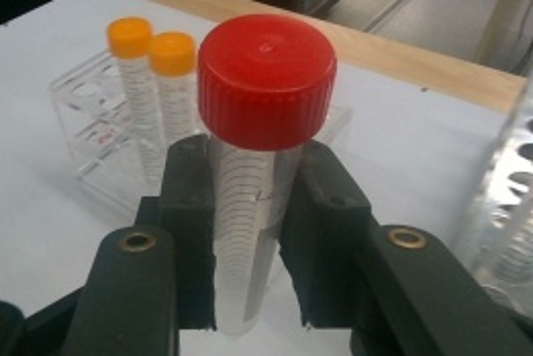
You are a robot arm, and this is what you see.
Set the gripper width for the red cap seen at <266, 64>: how wide is it?
20 mm.
